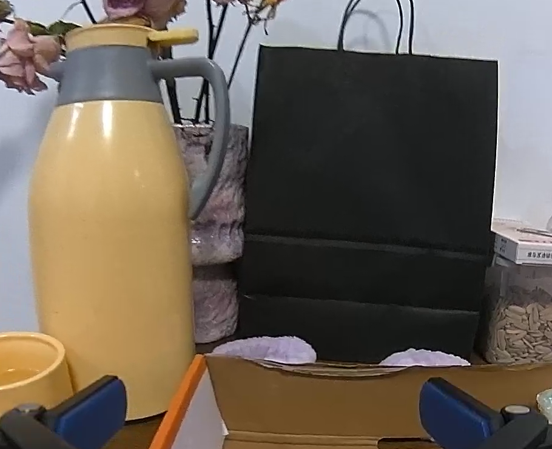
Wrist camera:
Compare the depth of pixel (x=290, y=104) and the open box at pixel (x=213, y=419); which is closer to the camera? The open box at pixel (x=213, y=419).
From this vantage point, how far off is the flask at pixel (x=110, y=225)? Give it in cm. 30.8 centimetres.
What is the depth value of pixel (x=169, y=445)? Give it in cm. 20.3 centimetres.
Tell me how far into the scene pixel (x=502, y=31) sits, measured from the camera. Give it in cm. 50.0 centimetres.
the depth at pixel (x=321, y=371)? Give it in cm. 29.9 centimetres.
